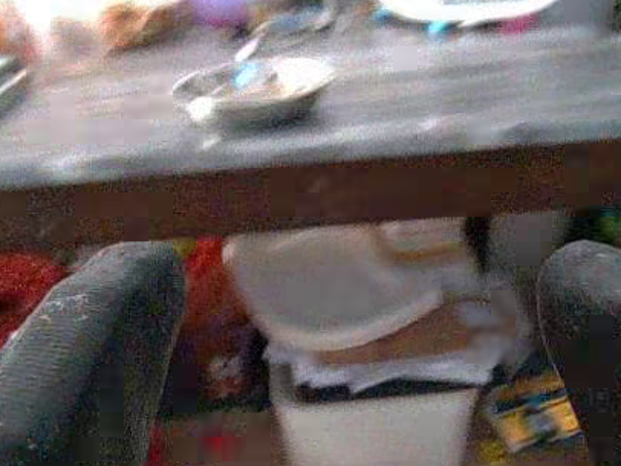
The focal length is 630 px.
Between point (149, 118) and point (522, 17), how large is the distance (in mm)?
522

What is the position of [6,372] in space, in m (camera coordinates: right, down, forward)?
(-0.030, 0.014, 0.063)

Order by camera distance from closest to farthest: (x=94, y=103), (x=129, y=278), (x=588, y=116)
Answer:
1. (x=129, y=278)
2. (x=588, y=116)
3. (x=94, y=103)

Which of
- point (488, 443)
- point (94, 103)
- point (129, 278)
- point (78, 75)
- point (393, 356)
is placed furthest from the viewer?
point (488, 443)

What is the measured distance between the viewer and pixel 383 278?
103.8 centimetres

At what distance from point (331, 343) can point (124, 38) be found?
0.515m

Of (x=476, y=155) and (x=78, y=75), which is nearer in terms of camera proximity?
(x=476, y=155)

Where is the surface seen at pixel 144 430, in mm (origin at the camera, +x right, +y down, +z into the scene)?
(-22, 26, 82)

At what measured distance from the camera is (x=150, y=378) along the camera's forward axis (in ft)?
0.279

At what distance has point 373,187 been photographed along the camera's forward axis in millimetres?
536

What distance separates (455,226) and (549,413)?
13.60 inches

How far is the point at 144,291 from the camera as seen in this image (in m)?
0.083

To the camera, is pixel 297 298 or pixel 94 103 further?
pixel 297 298

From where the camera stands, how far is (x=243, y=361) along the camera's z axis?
3.827 feet

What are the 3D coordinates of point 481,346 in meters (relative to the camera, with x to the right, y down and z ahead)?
(0.258, 0.171, 0.933)

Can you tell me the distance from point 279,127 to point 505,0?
0.460 m

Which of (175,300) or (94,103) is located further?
(94,103)

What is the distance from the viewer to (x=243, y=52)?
2.561ft

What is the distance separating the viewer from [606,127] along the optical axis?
1.611 ft

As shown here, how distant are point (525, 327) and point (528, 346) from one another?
3.8cm

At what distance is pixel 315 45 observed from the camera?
0.804 meters

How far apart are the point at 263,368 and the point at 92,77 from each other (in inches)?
25.55

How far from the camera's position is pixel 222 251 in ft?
3.740
